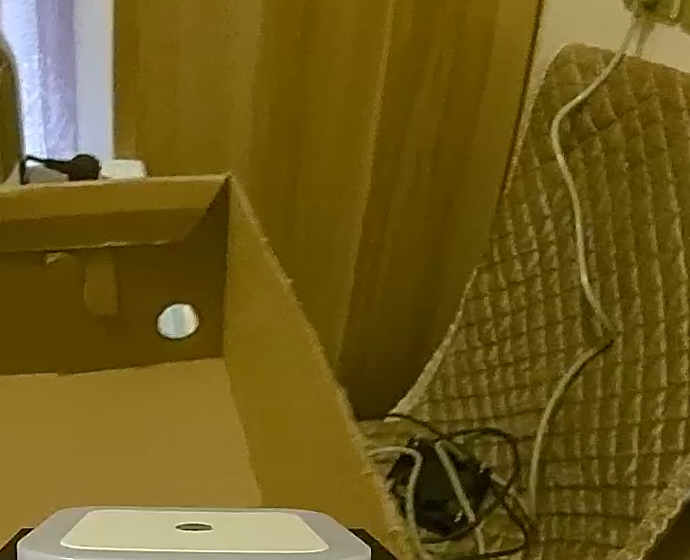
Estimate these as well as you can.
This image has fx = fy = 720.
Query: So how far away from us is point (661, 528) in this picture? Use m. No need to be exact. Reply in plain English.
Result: The depth of point (661, 528) is 0.56 meters.
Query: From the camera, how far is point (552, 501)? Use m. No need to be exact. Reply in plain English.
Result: The depth of point (552, 501) is 0.70 meters.
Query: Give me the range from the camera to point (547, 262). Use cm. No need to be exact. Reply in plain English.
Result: The estimated depth of point (547, 262) from the camera is 75 centimeters.
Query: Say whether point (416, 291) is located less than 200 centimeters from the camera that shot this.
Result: yep
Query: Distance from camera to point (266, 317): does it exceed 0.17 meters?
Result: yep
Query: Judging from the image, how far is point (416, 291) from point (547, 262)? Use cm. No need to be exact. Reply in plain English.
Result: The distance separating point (416, 291) and point (547, 262) is roughly 27 centimeters.
